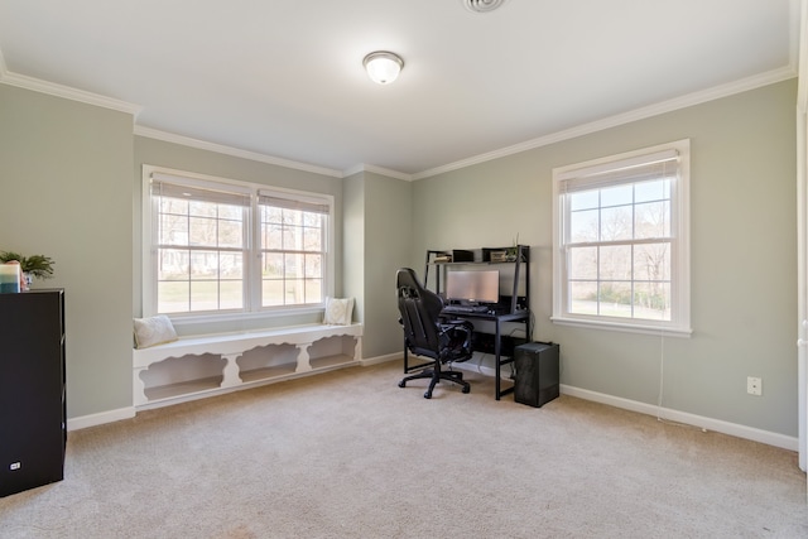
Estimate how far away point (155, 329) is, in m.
3.347
